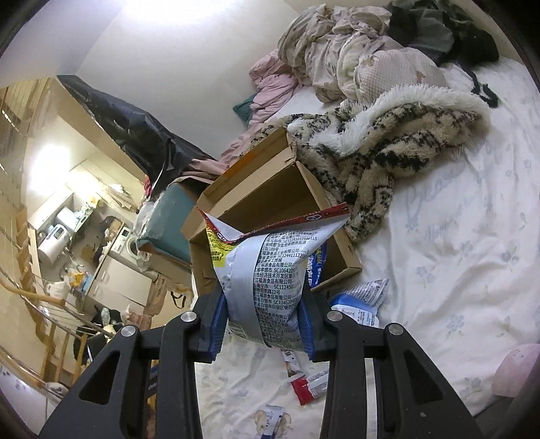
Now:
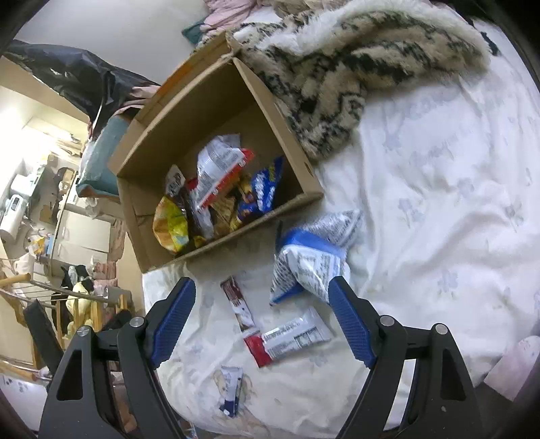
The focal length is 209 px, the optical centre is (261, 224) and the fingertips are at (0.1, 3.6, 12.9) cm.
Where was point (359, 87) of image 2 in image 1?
[388, 179]
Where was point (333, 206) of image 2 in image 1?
[368, 278]
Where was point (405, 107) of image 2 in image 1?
[423, 191]
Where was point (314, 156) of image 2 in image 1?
[355, 240]
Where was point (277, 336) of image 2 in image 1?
[320, 377]
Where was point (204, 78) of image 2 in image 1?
[274, 175]
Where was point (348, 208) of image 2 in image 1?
[379, 278]
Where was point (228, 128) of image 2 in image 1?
[289, 214]
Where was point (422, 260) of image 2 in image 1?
[434, 310]
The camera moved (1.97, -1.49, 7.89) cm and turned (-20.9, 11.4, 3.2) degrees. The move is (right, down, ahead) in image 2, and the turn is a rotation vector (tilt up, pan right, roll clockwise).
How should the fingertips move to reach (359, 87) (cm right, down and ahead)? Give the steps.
Same point in image 1: (388, 179)
Lens distortion: significant, but it mostly cancels in the depth
With the camera's turn undone = (388, 179) rotated by (20.9, -11.4, -3.2) degrees = (346, 91)
Shift in x = 346 - 359 = -13 px
Pixels from centre = 346 - 261 = 85 px
Depth = (focal length × move right - pixels from centre × move ahead) / shift = (209 × 1.97 - 85 × 7.89) / (-13) = (411.73 - 670.65) / (-13) = -258.92 / (-13) = 19.9 cm
Right of the camera ≈ 12.4 cm
Down from the camera ≈ -17.3 cm
Offset = (right, down, depth) - fingertips = (12.4, -17.3, 19.9) - (0.1, 3.6, 12.9) = (12.3, -20.9, 7.0) cm
Between the fingers? no
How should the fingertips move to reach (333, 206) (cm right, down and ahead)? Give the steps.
Same point in image 1: (368, 278)
Lens distortion: too large to triangulate
Depth by eye ≈ 23.0 cm
Right of the camera ≈ 8.3 cm
Down from the camera ≈ -2.0 cm
Offset = (right, down, depth) - fingertips = (8.3, -2.0, 23.0) - (0.1, 3.6, 12.9) = (8.2, -5.6, 10.1) cm
Between the fingers? no
